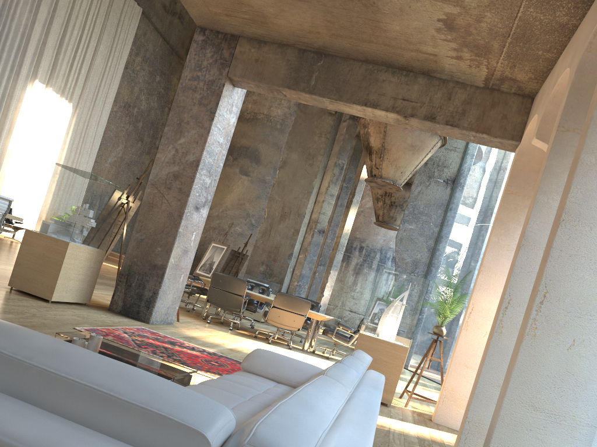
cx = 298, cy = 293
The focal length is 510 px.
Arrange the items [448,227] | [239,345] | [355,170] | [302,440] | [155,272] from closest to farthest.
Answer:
[302,440], [155,272], [239,345], [355,170], [448,227]

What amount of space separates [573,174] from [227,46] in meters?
4.97

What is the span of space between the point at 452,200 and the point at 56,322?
21.9 meters

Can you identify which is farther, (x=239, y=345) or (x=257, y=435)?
(x=239, y=345)

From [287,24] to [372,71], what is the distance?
114cm

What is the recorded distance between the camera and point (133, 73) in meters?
18.5

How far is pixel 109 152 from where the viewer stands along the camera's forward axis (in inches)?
731

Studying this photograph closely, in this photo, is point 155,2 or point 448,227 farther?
point 448,227

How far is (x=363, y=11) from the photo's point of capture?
16.9 feet

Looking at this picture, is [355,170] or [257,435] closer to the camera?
[257,435]

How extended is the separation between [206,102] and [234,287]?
3.08 m

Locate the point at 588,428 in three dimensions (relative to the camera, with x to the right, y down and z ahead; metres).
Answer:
(1.65, 0.77, 2.91)

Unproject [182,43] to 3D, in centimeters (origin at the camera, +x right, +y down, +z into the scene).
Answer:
(-473, -1021, 2095)

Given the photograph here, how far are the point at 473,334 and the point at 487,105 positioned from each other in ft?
8.64

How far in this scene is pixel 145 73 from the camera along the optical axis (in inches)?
755

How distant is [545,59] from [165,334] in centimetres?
501

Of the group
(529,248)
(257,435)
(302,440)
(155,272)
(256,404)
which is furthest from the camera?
(155,272)

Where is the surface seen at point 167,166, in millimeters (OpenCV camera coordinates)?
(-1691, -1623, 6592)

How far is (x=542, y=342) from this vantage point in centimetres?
298

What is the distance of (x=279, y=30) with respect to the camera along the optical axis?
606 cm

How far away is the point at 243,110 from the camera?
20836 millimetres

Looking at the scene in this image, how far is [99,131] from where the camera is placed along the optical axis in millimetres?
17504

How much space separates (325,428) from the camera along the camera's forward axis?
3.58 ft
